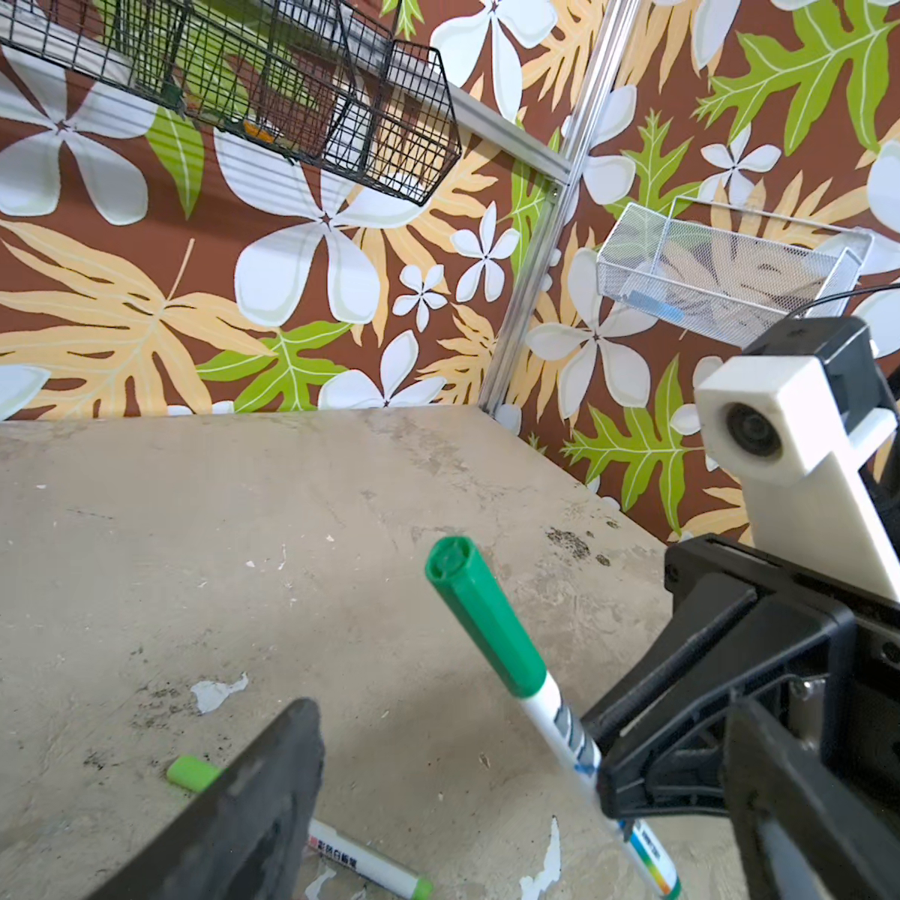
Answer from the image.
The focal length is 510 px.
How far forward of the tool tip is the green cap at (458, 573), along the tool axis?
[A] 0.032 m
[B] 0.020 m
B
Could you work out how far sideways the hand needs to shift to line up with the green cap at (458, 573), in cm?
1.2 cm to the left
